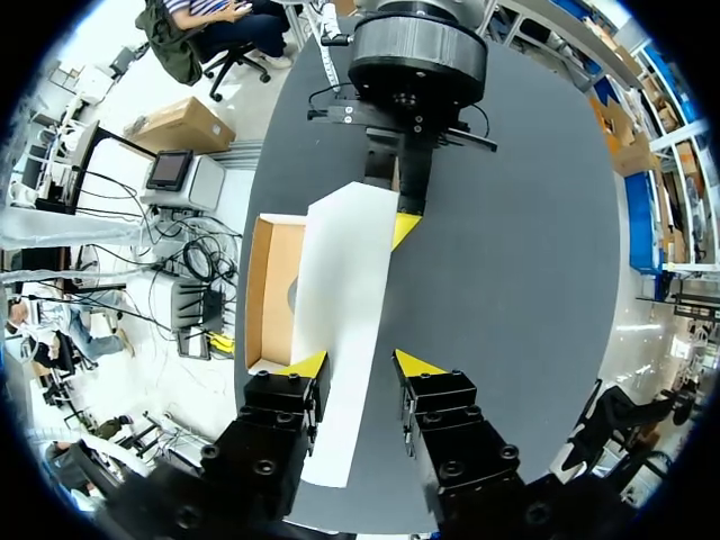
Prompt: Estimate the camera's range to the point at 315,114.
Response: I'd estimate 14.3cm.

Prompt: Tell me how far into the scene the point at 168,219 sits, measured from the camera.
Response: About 88.2cm.

Prompt: Please tell me the depth of the point at 240,297 as seen from the camera.
Response: 29.0cm or so.

Prompt: The point at 239,143 closer than the point at 375,414? (yes/no)
Response: no

Prompt: Roughly how far is the point at 239,143 from the point at 243,149 in the actual scene?
Response: approx 6.3cm

Prompt: Find which of the point at 243,149 and the point at 424,278 lies farther from the camera.
Response: The point at 243,149 is farther.

